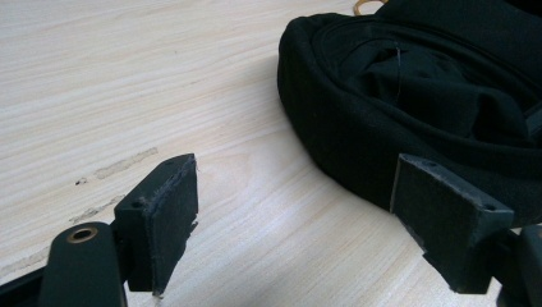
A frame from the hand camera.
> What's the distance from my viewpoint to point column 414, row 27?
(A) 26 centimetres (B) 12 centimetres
(A) 26 centimetres
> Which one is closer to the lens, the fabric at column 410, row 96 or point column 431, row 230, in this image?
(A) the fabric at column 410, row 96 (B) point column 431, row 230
(B) point column 431, row 230
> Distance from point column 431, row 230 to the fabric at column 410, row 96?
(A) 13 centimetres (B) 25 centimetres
(A) 13 centimetres
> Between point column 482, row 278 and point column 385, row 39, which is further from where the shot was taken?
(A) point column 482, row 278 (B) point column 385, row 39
(B) point column 385, row 39
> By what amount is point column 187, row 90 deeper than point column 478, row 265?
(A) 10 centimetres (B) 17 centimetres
(B) 17 centimetres
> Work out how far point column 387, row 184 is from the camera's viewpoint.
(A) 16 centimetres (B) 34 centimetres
(A) 16 centimetres
